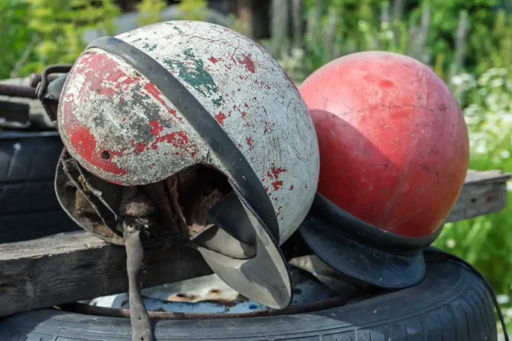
How far does the camera sit from the white helmet at (193, 146)? Give it in inches. A rough figure will do. Leave out the unit.

32

What is the true 3D distance from the helmet brim at (362, 257) to the white helmet at (193, 146)? Give it in inches. A rough figure will do. Leave out the unit.

10

distance the point at (331, 258) and the point at (6, 222)
Give it in inches. A rough figure will do. Leave out the unit.

15

